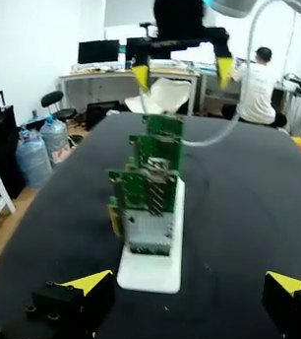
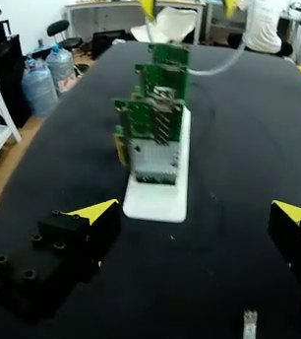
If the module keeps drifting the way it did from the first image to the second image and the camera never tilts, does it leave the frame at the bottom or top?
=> top
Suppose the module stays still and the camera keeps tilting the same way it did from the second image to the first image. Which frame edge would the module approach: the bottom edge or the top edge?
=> the bottom edge
